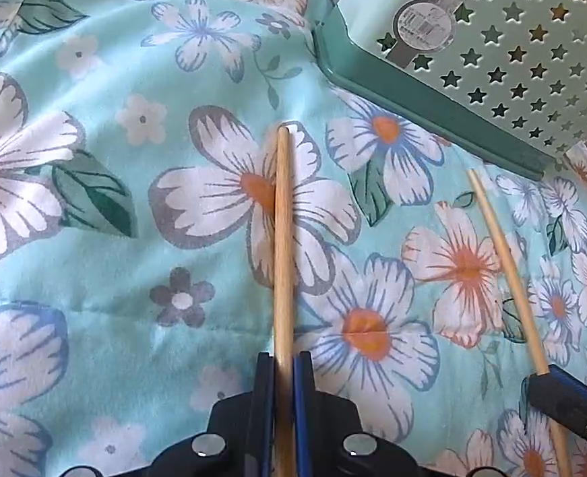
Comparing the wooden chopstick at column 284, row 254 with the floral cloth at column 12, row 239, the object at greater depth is the wooden chopstick.
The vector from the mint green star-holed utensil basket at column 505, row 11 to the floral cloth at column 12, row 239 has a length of 20.6 centimetres.
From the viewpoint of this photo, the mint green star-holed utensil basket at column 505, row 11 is 14.8 centimetres away.
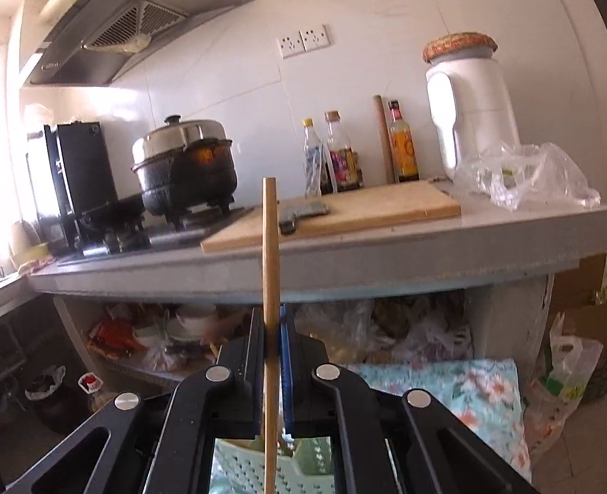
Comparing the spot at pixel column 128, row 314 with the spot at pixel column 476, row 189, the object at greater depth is the spot at pixel column 128, row 314.
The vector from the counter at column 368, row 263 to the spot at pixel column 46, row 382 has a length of 145.8 centimetres.
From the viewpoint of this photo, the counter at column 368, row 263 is 40.9 centimetres away.
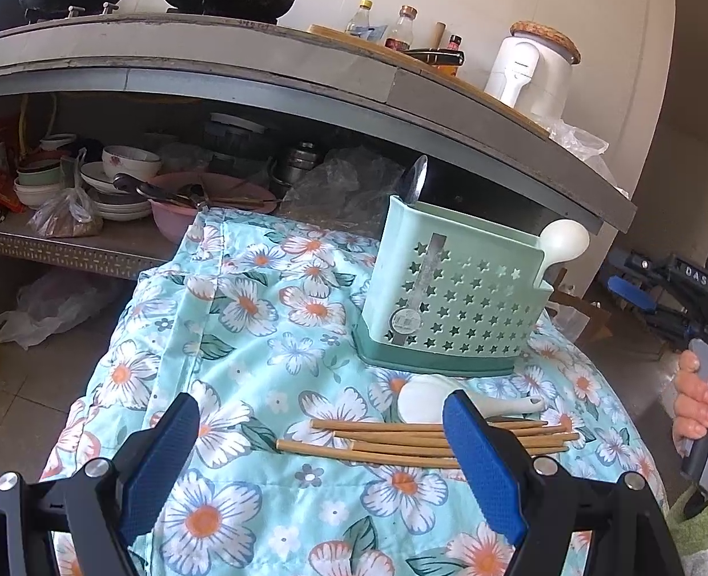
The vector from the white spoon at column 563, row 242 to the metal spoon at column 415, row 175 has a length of 17.3 centimetres.
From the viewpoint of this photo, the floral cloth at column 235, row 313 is 28.3 centimetres away.
